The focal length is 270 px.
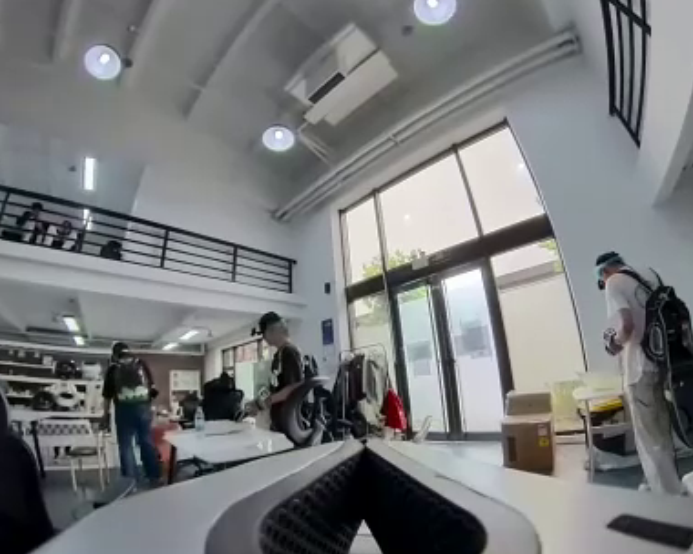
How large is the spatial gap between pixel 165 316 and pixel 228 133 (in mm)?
3911

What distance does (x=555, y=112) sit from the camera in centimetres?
298.4

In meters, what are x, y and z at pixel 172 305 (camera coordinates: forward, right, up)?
(4.149, -2.893, -0.418)

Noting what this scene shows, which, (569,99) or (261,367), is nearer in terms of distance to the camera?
(569,99)

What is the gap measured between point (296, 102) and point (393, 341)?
475.2 cm

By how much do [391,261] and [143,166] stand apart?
504.2 cm

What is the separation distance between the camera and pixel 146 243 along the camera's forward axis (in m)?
4.205

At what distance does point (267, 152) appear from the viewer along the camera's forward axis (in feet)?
19.174

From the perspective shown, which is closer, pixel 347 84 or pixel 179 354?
pixel 347 84

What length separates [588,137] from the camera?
2659 mm

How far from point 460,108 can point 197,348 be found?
28.448 ft

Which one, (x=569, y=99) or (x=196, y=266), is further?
(x=196, y=266)

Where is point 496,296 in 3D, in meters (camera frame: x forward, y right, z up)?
(3.451, 2.055, -0.233)

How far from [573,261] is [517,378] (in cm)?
163.4

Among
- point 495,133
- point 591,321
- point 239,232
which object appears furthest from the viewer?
point 239,232

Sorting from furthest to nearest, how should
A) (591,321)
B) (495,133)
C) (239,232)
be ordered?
(239,232) → (495,133) → (591,321)

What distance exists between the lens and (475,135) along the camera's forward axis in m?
3.983

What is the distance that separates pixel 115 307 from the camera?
399.5cm

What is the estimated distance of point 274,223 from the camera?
19.914ft

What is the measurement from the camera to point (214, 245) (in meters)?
4.986

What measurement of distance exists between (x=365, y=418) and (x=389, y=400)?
55.8cm

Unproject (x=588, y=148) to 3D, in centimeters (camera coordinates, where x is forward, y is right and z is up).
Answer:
(265.7, 300.9, 172.0)

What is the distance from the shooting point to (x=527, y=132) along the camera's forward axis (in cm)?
323.6
